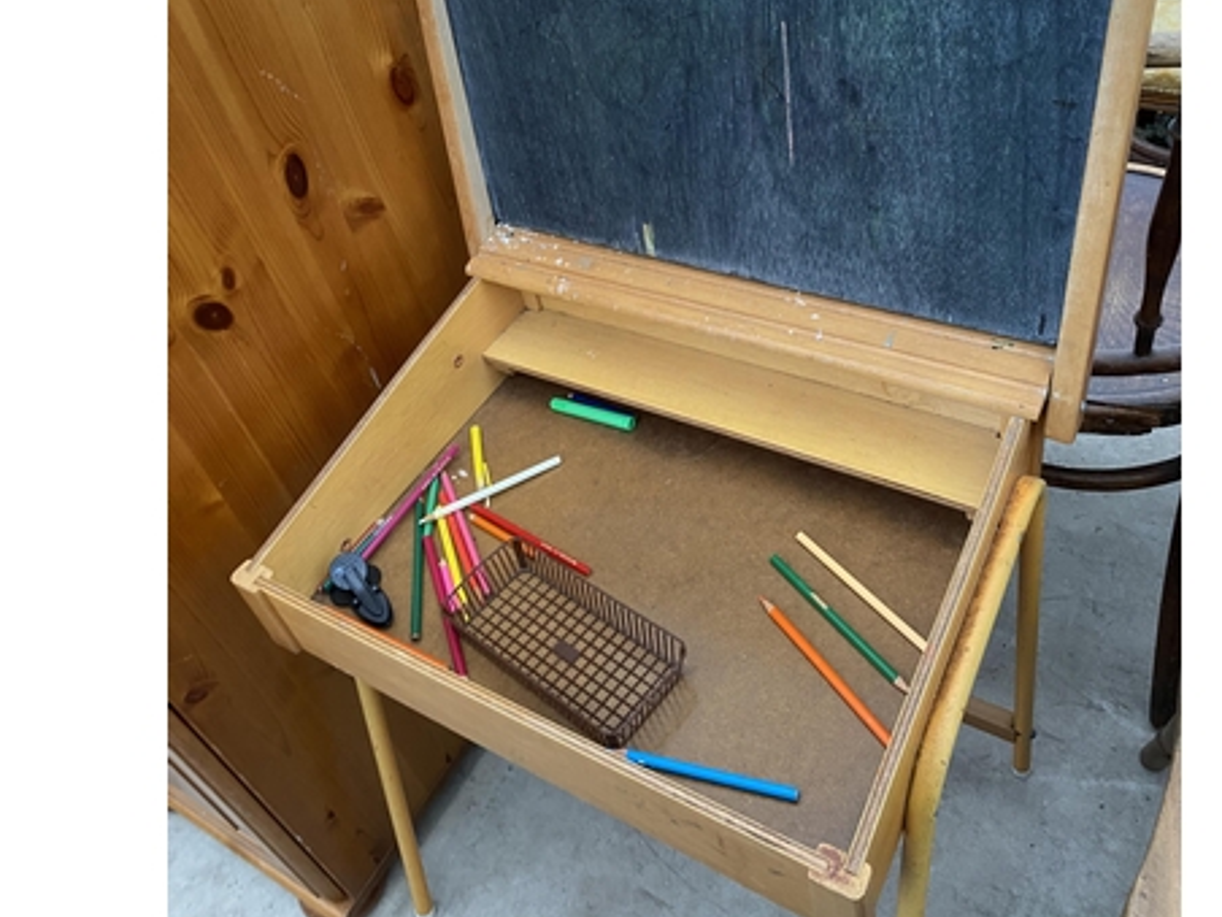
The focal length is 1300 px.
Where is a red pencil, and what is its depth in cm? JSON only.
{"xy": [531, 539], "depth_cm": 114.4}
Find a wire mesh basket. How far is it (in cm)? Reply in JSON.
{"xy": [569, 642], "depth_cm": 105.5}
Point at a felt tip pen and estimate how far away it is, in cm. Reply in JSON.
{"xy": [712, 774], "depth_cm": 95.8}
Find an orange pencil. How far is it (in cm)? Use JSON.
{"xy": [828, 672], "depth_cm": 102.0}
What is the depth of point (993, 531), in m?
1.012
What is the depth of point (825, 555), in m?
1.104
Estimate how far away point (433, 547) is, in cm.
115.5
